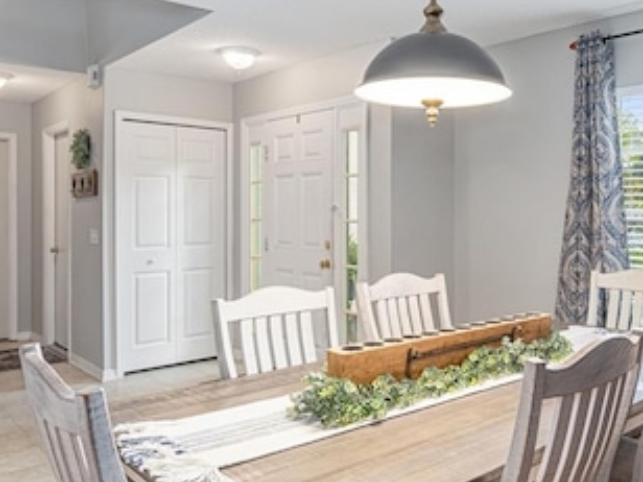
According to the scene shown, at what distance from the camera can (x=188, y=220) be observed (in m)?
5.65

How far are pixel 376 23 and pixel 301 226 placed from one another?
68.7 inches

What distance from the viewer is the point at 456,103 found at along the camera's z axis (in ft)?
7.32

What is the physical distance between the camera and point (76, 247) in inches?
231

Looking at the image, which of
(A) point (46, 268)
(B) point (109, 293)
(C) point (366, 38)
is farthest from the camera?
(A) point (46, 268)

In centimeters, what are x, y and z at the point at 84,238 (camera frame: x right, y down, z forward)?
(-190, -3, 567)

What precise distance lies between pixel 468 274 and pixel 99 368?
3014 mm

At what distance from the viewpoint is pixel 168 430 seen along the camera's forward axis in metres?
1.77

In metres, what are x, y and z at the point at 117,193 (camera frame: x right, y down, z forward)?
(-1.53, -0.38, 5.26)

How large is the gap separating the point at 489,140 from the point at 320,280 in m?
1.61

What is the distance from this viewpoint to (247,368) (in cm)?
235

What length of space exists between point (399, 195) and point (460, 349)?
7.09 feet

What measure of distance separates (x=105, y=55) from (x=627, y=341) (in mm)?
4793

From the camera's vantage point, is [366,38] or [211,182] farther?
[211,182]

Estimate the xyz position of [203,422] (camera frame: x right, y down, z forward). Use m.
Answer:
(-0.30, 0.49, 1.82)

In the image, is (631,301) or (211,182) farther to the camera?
(211,182)

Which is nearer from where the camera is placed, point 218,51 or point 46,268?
point 218,51

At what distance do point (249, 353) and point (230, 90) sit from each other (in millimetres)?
3781

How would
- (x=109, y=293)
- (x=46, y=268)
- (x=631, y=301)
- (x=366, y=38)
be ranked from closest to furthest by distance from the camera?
(x=631, y=301), (x=366, y=38), (x=109, y=293), (x=46, y=268)

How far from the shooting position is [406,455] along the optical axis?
4.96 feet

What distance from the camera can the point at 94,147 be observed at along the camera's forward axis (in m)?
5.42

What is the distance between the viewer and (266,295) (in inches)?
99.2

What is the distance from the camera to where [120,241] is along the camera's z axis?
527cm
